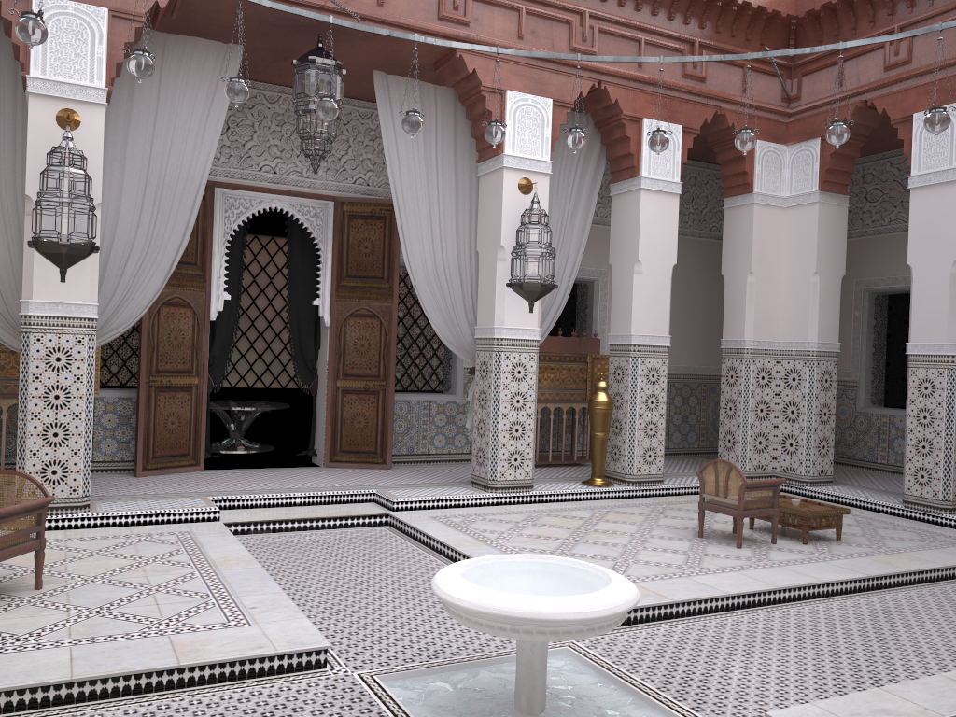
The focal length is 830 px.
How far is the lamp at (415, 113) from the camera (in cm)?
298.1
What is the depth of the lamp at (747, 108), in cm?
303.7
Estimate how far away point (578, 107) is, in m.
3.068
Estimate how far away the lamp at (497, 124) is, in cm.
307.3
